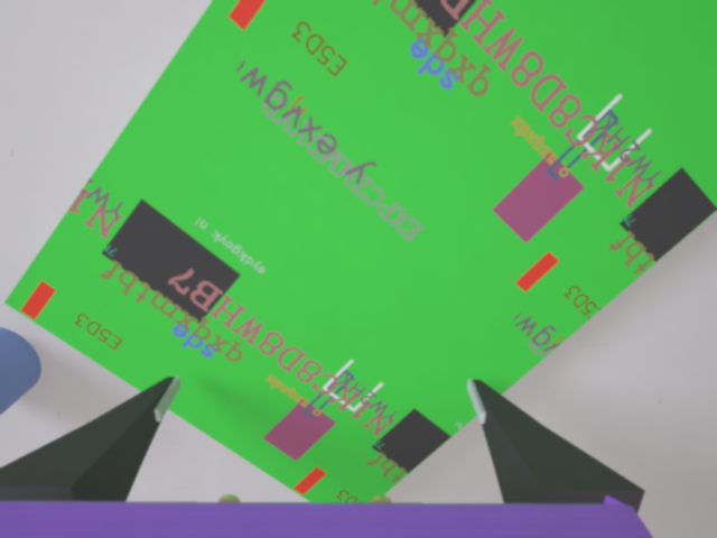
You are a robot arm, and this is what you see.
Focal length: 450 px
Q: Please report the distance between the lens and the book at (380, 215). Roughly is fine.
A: 16 cm.
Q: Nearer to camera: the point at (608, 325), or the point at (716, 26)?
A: The point at (716, 26).
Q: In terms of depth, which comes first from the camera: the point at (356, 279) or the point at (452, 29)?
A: The point at (452, 29).
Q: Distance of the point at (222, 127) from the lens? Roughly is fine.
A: 15 cm.
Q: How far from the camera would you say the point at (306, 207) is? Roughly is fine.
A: 15 cm.
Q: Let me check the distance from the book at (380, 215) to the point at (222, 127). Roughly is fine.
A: 6 cm.
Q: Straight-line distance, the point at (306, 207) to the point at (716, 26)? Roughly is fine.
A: 14 cm.
